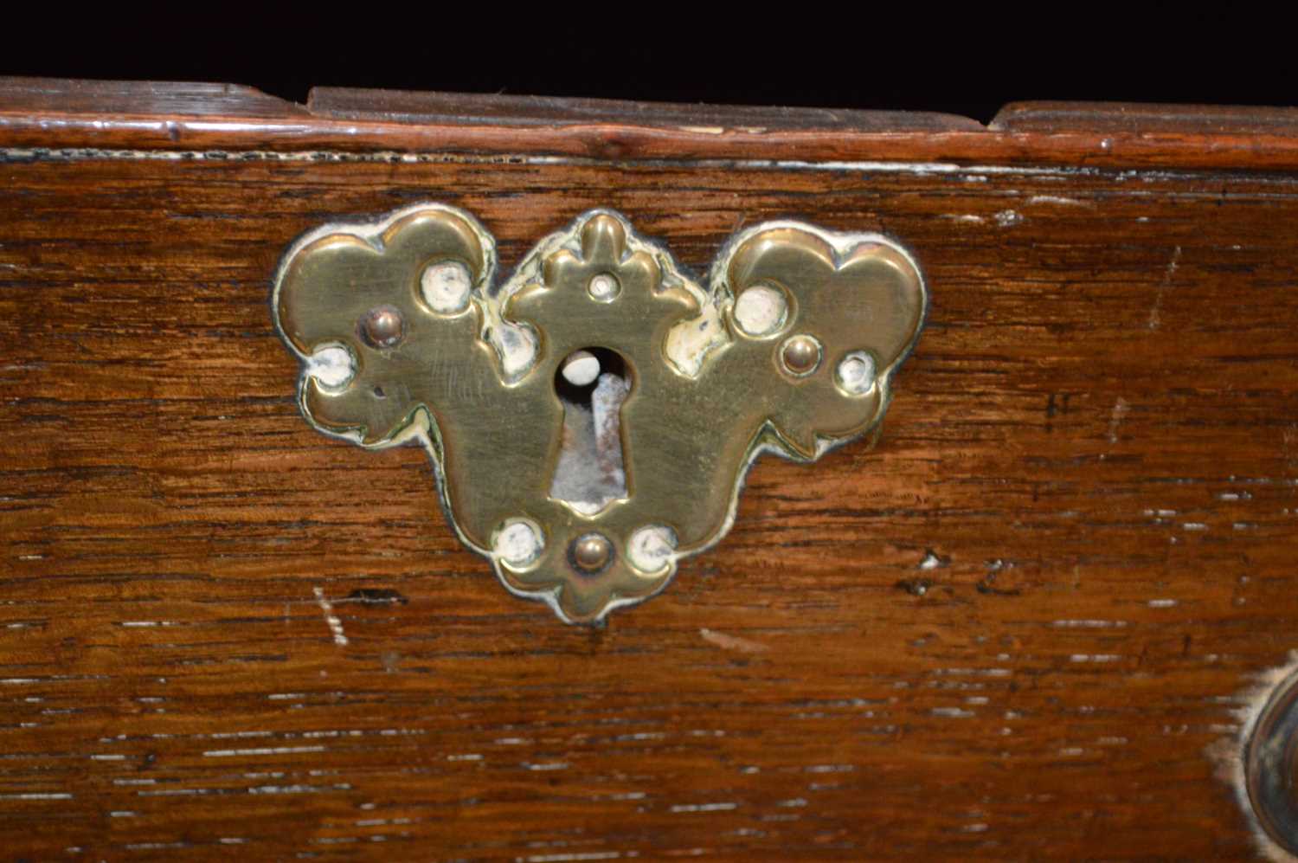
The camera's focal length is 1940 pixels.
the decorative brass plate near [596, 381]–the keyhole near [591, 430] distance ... 0.2 inches
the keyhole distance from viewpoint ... 8.9 inches
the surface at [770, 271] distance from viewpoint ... 8.5 inches
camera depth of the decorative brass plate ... 8.9 inches
